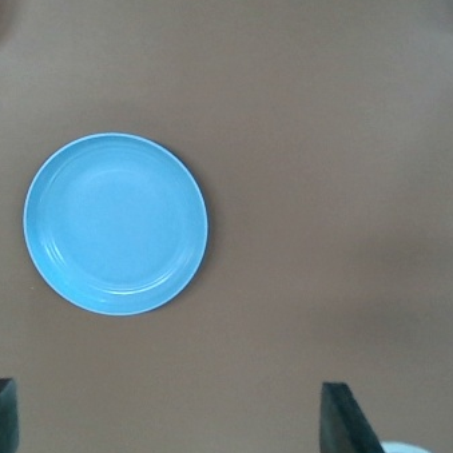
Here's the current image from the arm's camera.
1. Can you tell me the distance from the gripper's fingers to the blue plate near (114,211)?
~42.3 cm.
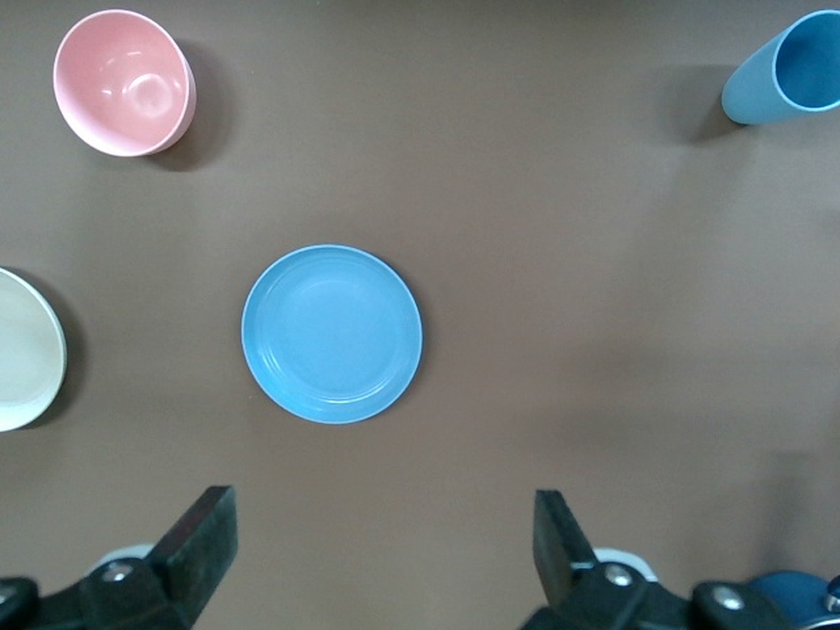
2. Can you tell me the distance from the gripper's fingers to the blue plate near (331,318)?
~42.2 cm.
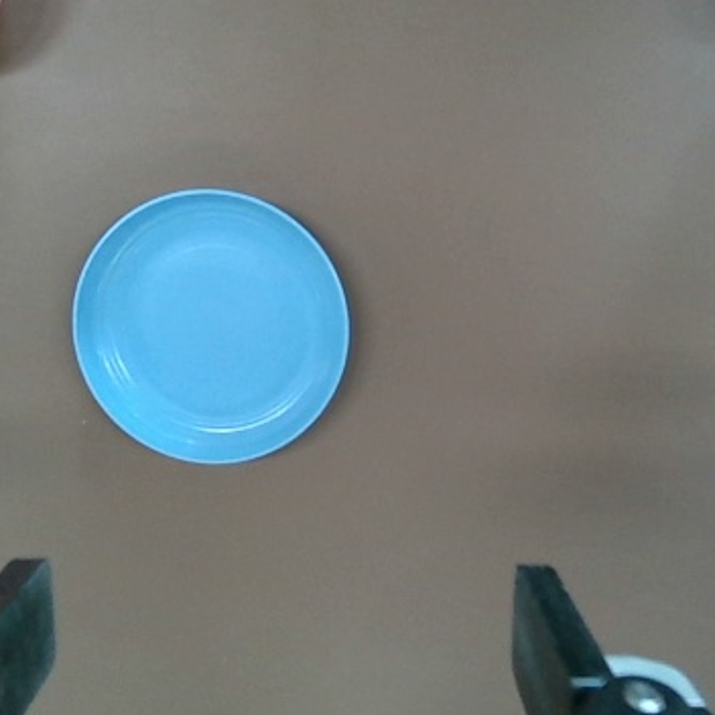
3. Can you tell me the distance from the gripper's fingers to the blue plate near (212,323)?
~42.8 cm.
